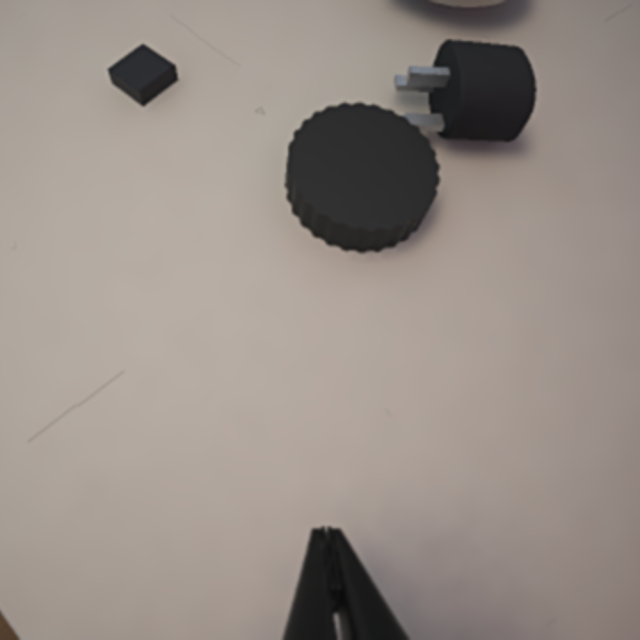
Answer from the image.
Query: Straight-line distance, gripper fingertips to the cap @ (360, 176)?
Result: 13.5 centimeters
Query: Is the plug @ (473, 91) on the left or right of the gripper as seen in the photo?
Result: right
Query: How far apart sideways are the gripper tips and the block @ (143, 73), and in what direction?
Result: left: 6.7 centimeters
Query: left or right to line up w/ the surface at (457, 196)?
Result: right
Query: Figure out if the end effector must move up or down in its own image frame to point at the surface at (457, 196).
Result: up
